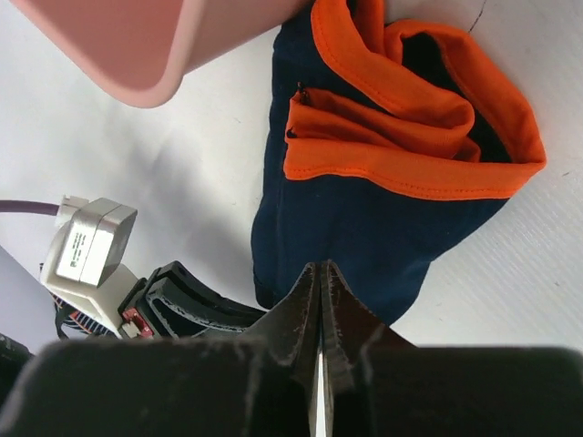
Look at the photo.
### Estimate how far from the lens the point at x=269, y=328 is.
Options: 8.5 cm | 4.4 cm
8.5 cm

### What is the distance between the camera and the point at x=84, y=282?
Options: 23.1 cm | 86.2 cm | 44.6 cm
23.1 cm

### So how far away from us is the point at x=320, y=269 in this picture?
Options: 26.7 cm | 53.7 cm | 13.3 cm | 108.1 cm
13.3 cm

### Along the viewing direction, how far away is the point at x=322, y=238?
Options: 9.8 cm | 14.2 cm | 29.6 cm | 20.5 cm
20.5 cm

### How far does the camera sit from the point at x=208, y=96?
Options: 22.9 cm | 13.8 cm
22.9 cm

